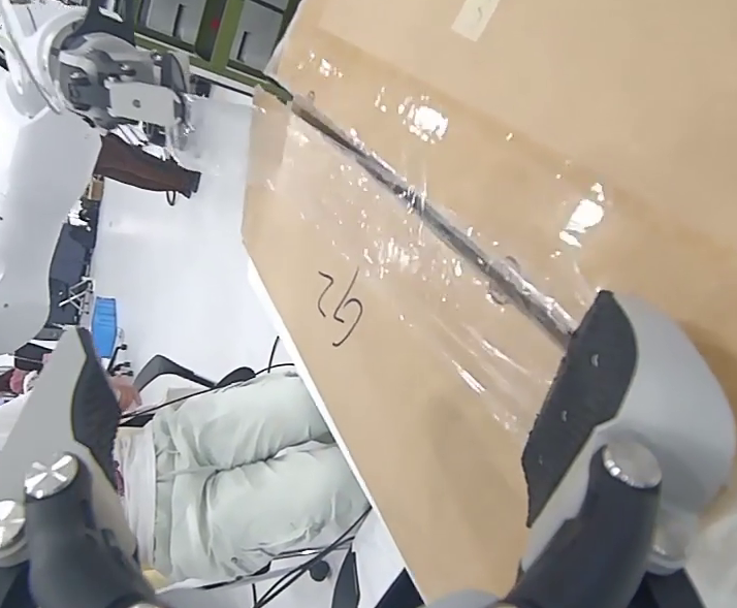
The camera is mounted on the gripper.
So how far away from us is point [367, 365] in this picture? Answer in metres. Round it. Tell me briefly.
From the viewpoint of this photo, point [367, 365] is 0.22 metres away.
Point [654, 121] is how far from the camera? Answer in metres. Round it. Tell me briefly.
From where the picture was taken, point [654, 121] is about 0.12 metres away.
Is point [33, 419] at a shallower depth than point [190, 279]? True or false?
true
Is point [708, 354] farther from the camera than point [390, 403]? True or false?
false
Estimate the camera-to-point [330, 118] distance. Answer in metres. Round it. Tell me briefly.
In camera coordinates, point [330, 118] has a depth of 0.25 metres.
